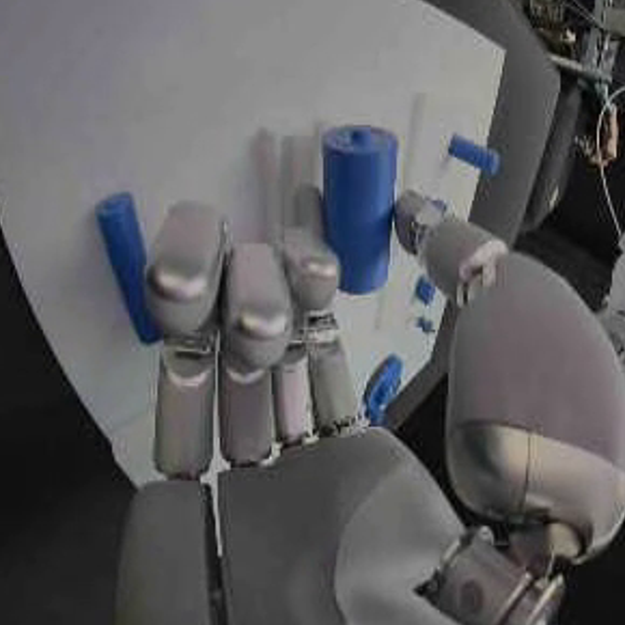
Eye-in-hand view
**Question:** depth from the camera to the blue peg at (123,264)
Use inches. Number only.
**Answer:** 3.8

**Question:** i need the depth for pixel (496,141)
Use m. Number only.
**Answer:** 0.278

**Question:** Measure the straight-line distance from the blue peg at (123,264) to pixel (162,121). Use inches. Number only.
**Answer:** 1.8

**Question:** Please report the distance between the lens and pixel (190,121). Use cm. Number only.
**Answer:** 10.0

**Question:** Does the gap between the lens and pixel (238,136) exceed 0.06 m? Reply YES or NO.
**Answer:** YES.

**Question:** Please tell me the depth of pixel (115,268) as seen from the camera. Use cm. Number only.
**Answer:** 9.8

